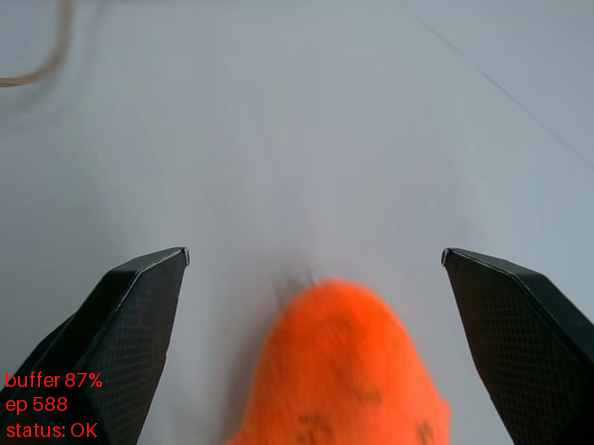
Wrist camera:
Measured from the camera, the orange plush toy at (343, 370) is 12.2cm away.
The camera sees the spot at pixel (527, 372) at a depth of 6.6cm.
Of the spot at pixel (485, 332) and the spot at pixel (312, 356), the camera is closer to the spot at pixel (485, 332).
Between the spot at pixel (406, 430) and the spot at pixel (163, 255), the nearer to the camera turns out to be the spot at pixel (163, 255).
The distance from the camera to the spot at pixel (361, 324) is 13.2cm.
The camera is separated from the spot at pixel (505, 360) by 7.2cm.
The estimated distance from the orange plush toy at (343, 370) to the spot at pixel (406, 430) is 2.9cm.
